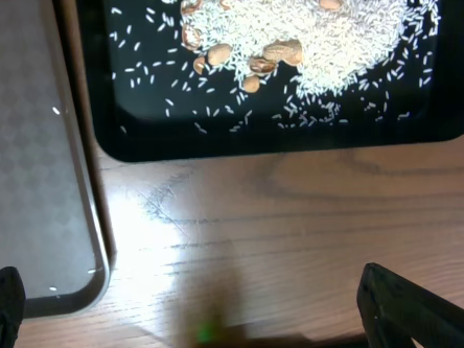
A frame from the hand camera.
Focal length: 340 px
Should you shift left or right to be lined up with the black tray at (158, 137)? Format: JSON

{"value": "left"}

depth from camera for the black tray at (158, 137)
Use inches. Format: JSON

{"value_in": 11}

